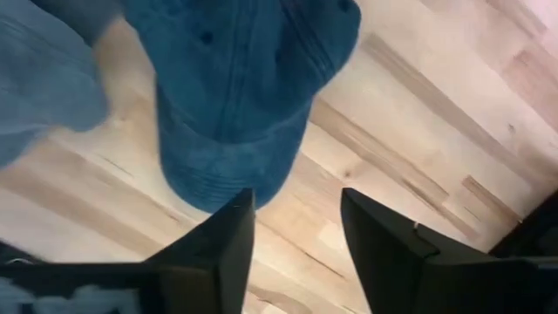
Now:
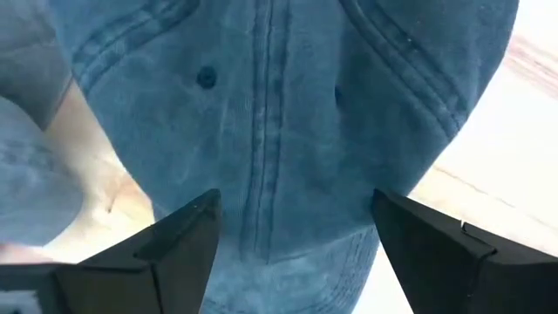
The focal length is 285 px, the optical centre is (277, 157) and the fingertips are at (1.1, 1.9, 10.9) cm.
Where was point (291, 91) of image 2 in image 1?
[253, 50]
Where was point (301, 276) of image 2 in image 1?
[249, 155]
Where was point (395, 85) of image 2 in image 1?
[303, 53]
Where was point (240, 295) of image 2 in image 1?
[213, 163]
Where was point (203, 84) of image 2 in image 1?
[204, 40]
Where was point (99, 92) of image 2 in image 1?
[151, 34]
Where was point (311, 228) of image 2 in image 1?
[257, 124]
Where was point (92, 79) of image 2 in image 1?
[149, 28]
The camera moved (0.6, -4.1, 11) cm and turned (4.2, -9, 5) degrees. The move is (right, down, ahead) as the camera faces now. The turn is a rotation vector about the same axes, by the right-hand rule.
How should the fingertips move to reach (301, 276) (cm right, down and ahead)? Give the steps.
In image 1: (249, 155)
Lens distortion: small
Corrected for the turn = (249, 155) rotated by (-4.2, 9, -5) degrees = (295, 176)
Disparity in y = 176 - 276 = -100 px
Pixels from centre = 176 - 157 = 19 px
Depth = (focal length × move down - pixels from centre × move ahead) / disparity = (285 × (-4.1) - 19 × 11) / (-100) = (-1168.5 - 209) / (-100) = -1377.5 / (-100) = 13.8 cm
Right of the camera = (x - centre x) × depth / focal length = (301 - 277) × 13.8 / 285 = 1.2 cm
Down from the camera = (y - centre y) × depth / focal length = (276 - 157) × 13.8 / 285 = 5.8 cm
From the fingertips = (right, down, depth) - fingertips = (1.2, 5.8, 13.8) - (1.1, 1.9, 10.9) = (0.1, 3.9, 2.9) cm
Between the fingers? no
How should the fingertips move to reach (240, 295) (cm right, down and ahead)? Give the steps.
In image 1: (213, 163)
Lens distortion: small
Corrected for the turn = (213, 163) rotated by (-4.2, 9, -5) degrees = (260, 187)
Disparity in y = 187 - 295 = -108 px
Pixels from centre = 187 - 157 = 30 px
Depth = (focal length × move down - pixels from centre × move ahead) / disparity = (285 × (-4.1) - 30 × 11) / (-108) = (-1168.5 - 330) / (-108) = -1498.5 / (-108) = 13.9 cm
Right of the camera = (x - centre x) × depth / focal length = (240 - 277) × 13.9 / 285 = -1.8 cm
Down from the camera = (y - centre y) × depth / focal length = (295 - 157) × 13.9 / 285 = 6.7 cm
From the fingertips = (right, down, depth) - fingertips = (-1.8, 6.7, 13.9) - (1.1, 1.9, 10.9) = (-2.9, 4.8, 3.0) cm
Between the fingers? no
